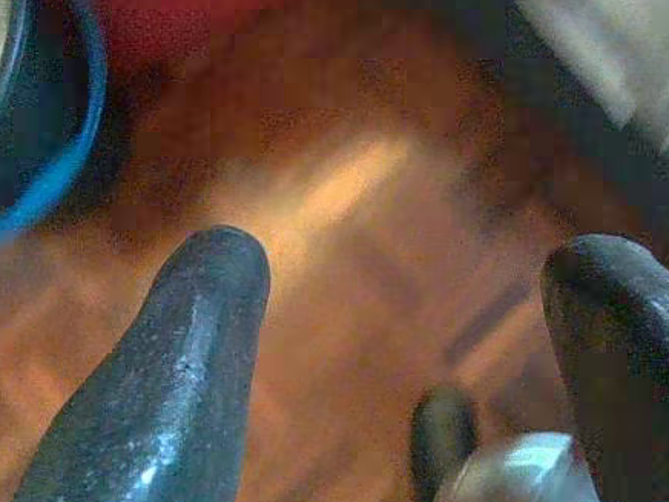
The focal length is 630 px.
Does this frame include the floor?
Yes
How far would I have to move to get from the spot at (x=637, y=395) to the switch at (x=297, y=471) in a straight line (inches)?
Switch not visible
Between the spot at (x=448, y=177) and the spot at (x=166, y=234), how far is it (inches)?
~12.5 inches
